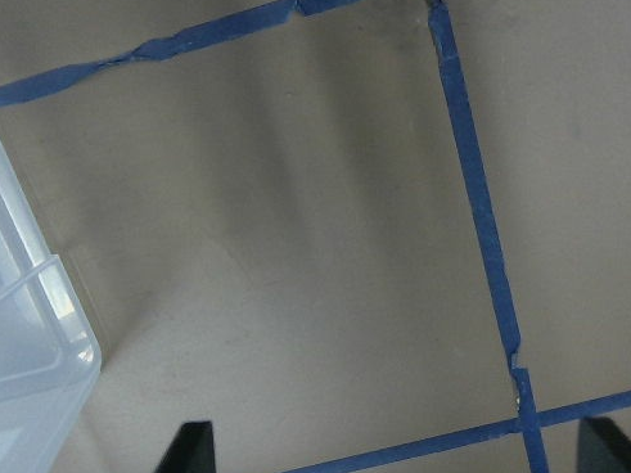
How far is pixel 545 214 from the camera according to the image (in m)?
0.284

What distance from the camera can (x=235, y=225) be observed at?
0.973ft

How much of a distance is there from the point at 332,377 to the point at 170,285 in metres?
0.098

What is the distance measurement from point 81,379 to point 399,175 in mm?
195

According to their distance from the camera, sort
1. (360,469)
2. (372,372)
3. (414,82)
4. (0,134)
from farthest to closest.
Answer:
(360,469), (372,372), (0,134), (414,82)

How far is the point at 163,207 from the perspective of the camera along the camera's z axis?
0.970ft

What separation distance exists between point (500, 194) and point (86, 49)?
0.204m

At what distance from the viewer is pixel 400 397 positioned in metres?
0.324

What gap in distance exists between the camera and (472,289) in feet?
0.985

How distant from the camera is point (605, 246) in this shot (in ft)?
0.944

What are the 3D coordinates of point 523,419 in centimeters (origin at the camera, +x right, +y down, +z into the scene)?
(11.4, 10.1, 32.4)

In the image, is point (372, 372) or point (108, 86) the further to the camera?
point (372, 372)

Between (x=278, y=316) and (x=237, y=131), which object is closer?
(x=237, y=131)

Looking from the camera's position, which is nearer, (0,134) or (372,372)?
(0,134)

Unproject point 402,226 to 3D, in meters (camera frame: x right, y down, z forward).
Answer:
(0.043, -0.005, 0.291)

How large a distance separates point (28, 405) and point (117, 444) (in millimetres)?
57

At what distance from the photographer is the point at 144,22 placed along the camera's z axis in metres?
0.267

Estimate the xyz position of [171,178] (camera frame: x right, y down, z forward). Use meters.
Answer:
(-0.069, -0.028, 0.290)

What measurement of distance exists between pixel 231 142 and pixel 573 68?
161 millimetres

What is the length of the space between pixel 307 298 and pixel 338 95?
0.104m

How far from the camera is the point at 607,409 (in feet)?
1.046

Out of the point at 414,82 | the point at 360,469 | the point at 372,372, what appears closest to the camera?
the point at 414,82

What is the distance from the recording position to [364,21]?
26.0 cm
